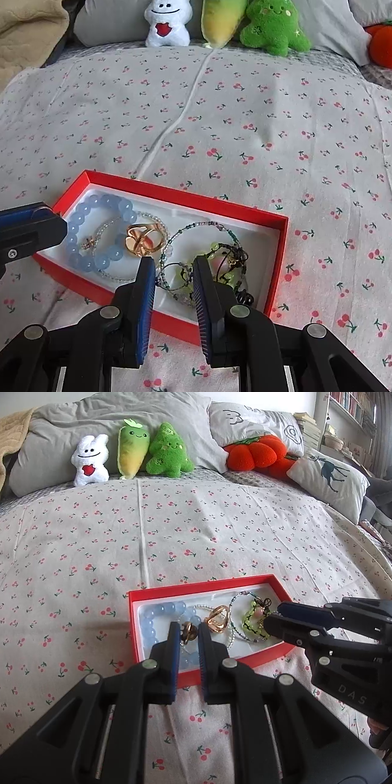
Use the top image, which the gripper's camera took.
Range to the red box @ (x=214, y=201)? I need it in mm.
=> 184 millimetres.
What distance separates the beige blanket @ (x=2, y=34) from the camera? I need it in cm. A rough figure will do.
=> Estimated at 58 centimetres.
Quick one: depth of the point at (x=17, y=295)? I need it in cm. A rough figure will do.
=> It's about 18 centimetres away.
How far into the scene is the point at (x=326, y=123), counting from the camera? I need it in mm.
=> Around 311 millimetres.
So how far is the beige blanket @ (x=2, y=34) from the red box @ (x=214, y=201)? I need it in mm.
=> That's roughly 1017 millimetres.
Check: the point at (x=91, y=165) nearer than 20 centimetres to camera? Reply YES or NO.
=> NO
